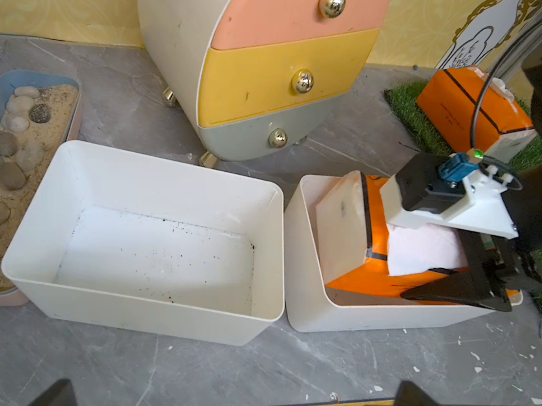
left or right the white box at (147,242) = left
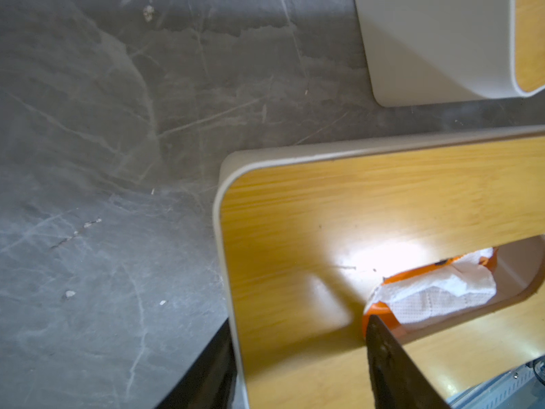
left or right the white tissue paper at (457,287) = right
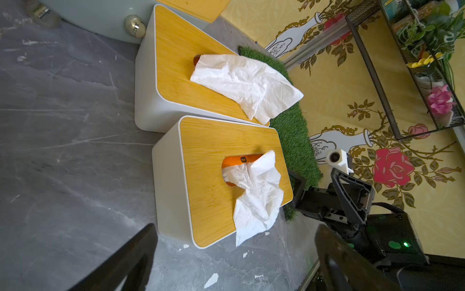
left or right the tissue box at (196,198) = left
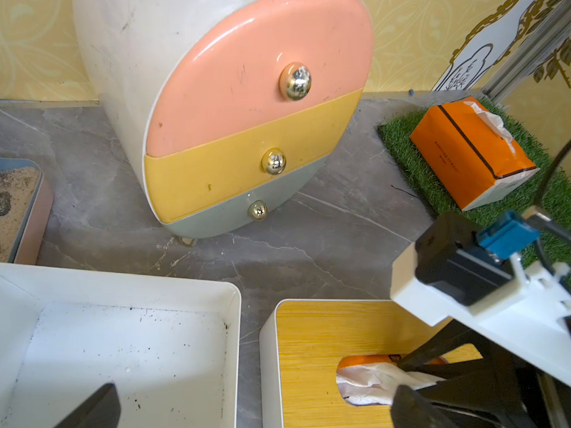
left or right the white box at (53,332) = left
